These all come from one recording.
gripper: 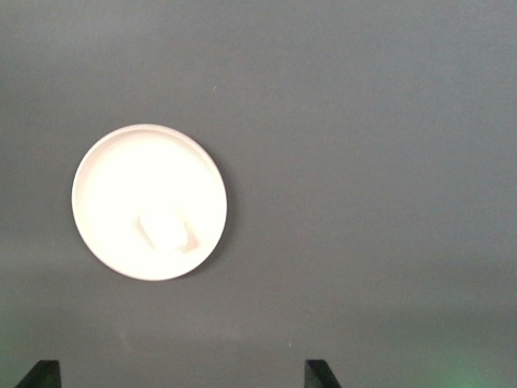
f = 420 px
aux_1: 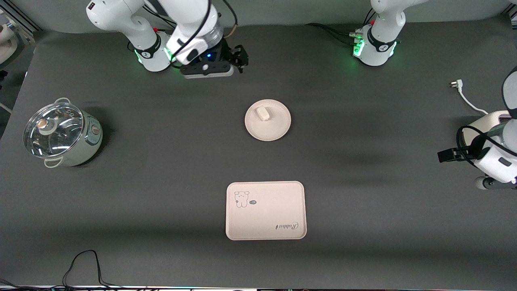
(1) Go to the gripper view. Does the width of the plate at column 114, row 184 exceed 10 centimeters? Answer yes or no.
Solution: Yes
